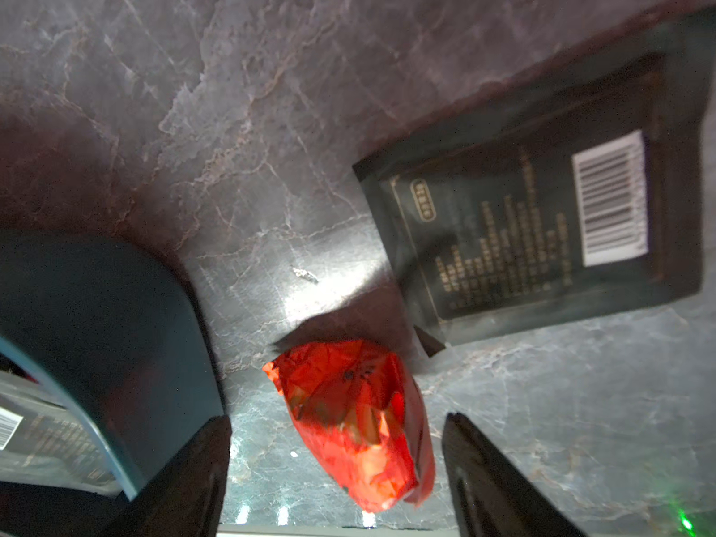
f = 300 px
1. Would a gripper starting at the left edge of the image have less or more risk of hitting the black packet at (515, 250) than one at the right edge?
Less
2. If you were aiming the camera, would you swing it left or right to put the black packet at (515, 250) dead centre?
Right
